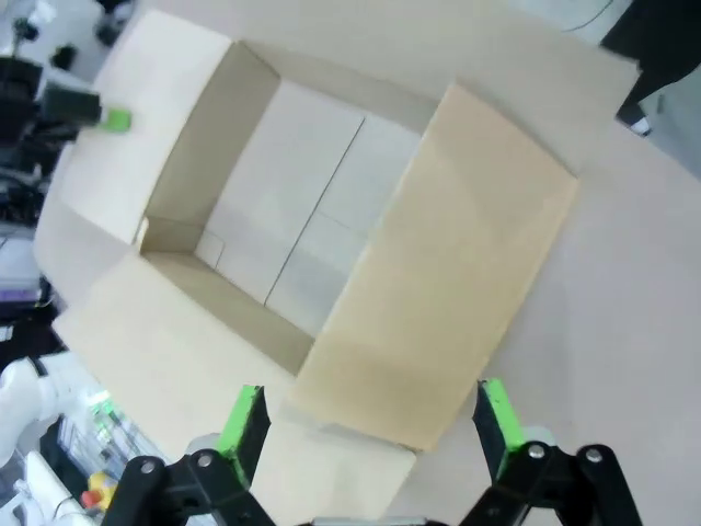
Question: What depth would a depth sensor at the camera report for point x=444, y=411? [metres] Leave out the unit.
Answer: 0.29

Question: Which of point x=245, y=35 and point x=358, y=330 is the camera farther from?
Answer: point x=245, y=35

Question: Hey, which is nearer the camera, point x=527, y=298 or point x=260, y=249?
Answer: point x=527, y=298

Question: Tell me the distance from the camera to point x=426, y=484. [metres] Leave out the unit.
Answer: 0.39

Question: How far off is point x=383, y=369 from whoever took this picture? [metres] Leave out the unit.
Answer: 0.27

